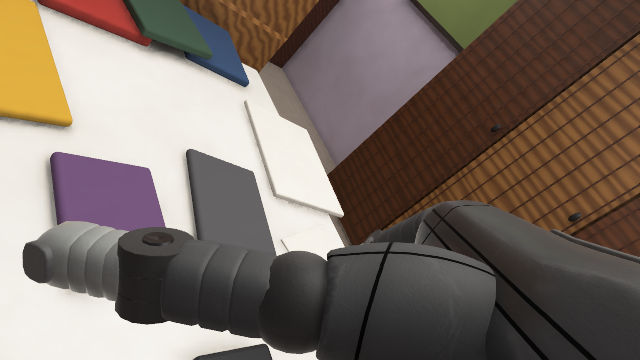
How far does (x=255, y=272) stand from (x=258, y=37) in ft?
4.65

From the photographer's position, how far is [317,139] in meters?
3.36

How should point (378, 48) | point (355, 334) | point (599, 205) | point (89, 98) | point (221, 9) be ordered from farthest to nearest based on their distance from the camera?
1. point (378, 48)
2. point (599, 205)
3. point (221, 9)
4. point (89, 98)
5. point (355, 334)

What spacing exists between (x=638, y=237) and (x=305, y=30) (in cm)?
299.9

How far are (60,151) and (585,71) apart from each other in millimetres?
2166

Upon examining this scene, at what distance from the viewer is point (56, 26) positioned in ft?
2.38

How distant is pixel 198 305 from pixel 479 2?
10.092 ft

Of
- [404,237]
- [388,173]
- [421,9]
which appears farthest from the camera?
[421,9]

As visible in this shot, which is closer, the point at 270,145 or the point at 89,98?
the point at 89,98

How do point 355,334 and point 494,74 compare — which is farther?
point 494,74

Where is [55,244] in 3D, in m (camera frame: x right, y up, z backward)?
(-0.050, -0.012, -0.074)

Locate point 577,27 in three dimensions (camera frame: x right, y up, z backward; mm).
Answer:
(1274, 754, -1930)

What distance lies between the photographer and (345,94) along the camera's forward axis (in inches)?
131.47

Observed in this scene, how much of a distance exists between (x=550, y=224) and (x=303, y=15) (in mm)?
1479

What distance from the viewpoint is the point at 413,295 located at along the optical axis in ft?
0.22

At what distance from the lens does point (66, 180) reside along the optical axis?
1.673 feet

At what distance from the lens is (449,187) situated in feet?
7.20

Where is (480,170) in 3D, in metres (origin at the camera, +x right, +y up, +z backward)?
(0.866, 0.051, -2.106)

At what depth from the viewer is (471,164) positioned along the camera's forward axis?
214.3 centimetres

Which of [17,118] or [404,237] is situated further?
[17,118]

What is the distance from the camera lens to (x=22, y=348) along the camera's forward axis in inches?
15.00

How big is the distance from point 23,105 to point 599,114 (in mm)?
2135

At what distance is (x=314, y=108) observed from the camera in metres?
3.54
